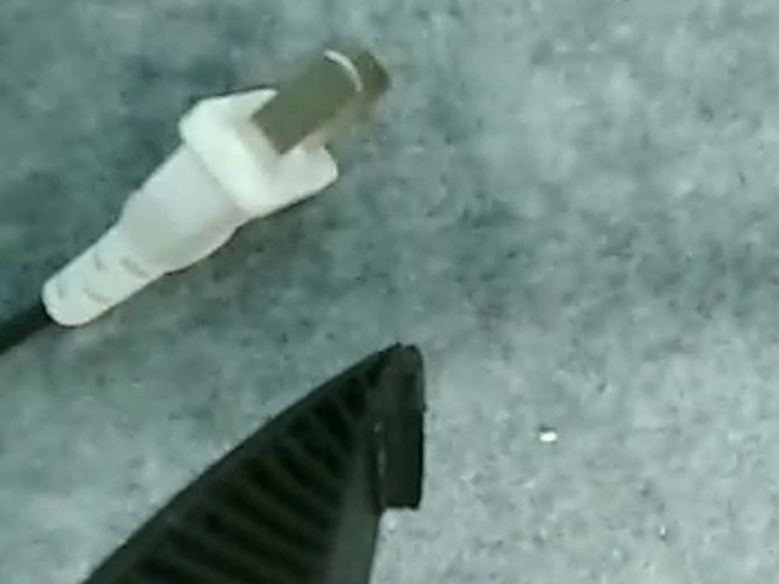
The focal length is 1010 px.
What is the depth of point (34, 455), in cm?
14.2
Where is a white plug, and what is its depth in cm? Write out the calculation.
Position in the image: (254, 157)
Edges: (179, 127), (236, 228)
Size in pixels = sqrt((236 - 179)**2 + (228 - 127)**2) = 116 px
Actual size ~ 1.3 cm
Distance from the camera = focal length * actual size / size in pixels = 1010 * 1.3 / 116 = 11.3 cm
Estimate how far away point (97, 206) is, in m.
0.134
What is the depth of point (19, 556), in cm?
14.6
